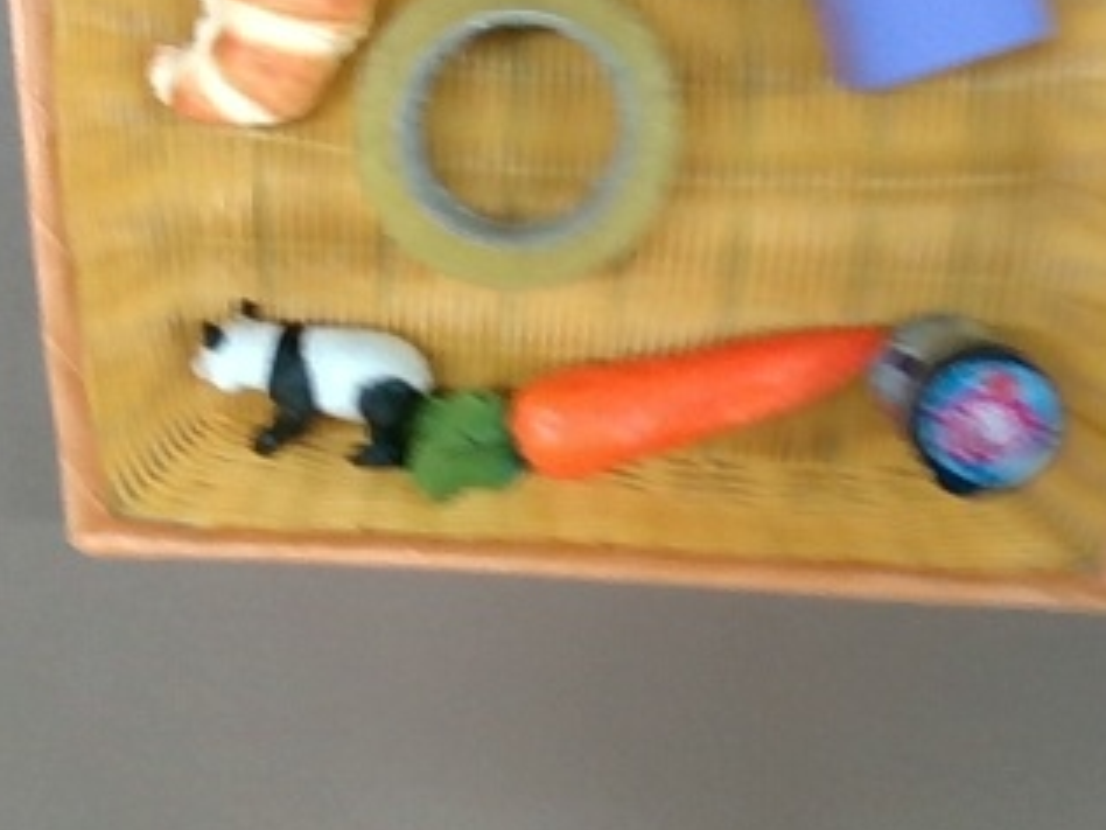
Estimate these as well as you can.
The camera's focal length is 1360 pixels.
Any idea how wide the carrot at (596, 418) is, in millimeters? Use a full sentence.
A gripper closing on the carrot at (596, 418) needs an opening of about 33 millimeters.

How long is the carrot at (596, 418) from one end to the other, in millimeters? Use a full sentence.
From one end to the other, the carrot at (596, 418) is roughly 134 millimeters.

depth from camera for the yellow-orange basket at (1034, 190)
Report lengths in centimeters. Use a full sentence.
The distance from the camera to the yellow-orange basket at (1034, 190) is 50.2 centimeters.

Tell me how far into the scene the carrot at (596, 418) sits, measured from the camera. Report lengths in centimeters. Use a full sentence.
The z-distance from the camera to the carrot at (596, 418) is 51.2 centimeters.

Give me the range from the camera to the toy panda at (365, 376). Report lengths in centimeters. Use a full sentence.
The distance between the lens and the toy panda at (365, 376) is 51.4 centimeters.

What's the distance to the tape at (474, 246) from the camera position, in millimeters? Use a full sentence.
The distance between the lens and the tape at (474, 246) is 484 millimeters.

